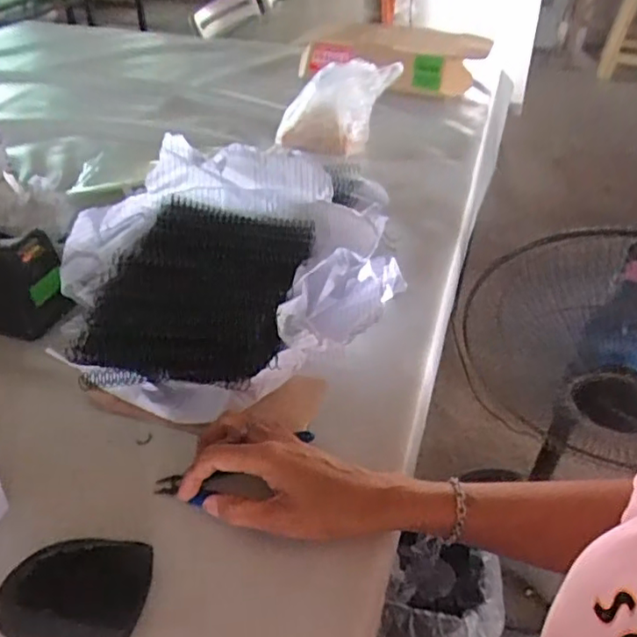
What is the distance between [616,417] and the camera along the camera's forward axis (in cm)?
70.5

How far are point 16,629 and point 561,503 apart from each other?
35.8 centimetres

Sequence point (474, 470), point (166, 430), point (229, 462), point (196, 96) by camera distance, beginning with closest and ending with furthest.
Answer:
point (229, 462) < point (166, 430) < point (196, 96) < point (474, 470)

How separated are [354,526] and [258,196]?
35.0cm

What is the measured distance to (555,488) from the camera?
1.398 feet

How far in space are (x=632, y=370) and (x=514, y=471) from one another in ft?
2.569

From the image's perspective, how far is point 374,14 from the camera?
3.879 ft

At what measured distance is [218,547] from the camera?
412 mm

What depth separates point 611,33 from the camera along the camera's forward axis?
2389 millimetres

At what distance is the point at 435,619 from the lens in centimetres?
83.5

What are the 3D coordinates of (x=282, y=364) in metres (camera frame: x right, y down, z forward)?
(-0.030, 0.038, 0.500)

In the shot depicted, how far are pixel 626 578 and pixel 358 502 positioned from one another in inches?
6.89

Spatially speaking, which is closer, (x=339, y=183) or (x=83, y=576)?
(x=83, y=576)

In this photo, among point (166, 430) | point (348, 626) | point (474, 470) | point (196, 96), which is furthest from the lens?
point (474, 470)

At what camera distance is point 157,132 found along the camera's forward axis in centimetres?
96.4

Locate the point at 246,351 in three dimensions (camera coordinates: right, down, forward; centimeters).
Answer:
(-5.9, 2.7, 49.2)

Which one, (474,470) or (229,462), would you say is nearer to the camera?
(229,462)

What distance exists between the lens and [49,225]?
0.638m

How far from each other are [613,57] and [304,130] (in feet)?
6.955

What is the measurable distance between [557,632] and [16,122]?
104.2cm

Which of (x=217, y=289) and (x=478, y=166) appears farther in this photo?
(x=478, y=166)

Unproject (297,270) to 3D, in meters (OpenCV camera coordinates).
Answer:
(-0.020, -0.044, 0.547)

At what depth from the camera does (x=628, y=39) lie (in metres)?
2.394
